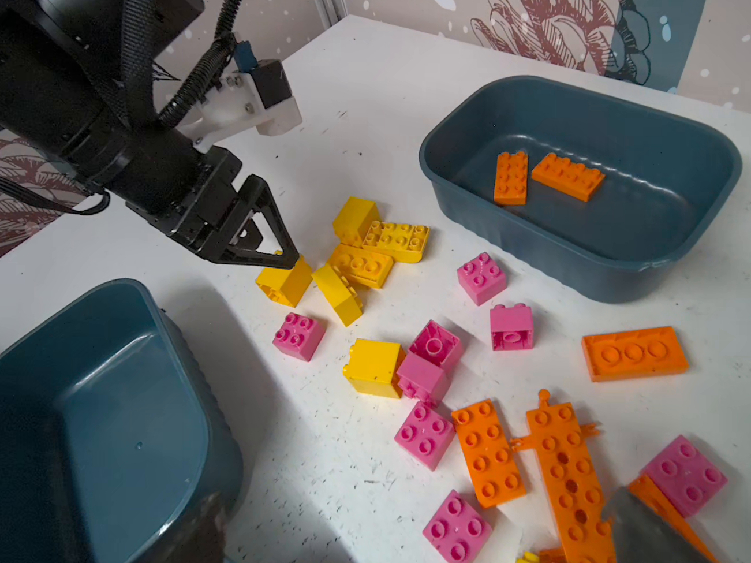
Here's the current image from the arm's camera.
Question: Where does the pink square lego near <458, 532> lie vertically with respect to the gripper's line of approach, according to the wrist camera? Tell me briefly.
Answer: About 14.6 cm down.

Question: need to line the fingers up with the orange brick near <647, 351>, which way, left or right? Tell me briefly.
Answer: Right.

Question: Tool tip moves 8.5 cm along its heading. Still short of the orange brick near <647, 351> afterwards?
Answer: yes

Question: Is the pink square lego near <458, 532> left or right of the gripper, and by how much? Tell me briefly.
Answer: Estimate: 2.5 cm right.

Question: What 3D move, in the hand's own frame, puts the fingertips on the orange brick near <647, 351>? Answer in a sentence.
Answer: It's 16.8 cm right, 7.7 cm down and 17.1 cm forward.

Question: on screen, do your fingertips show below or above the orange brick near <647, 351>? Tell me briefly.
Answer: The fingertips appear below the orange brick near <647, 351> in the image.

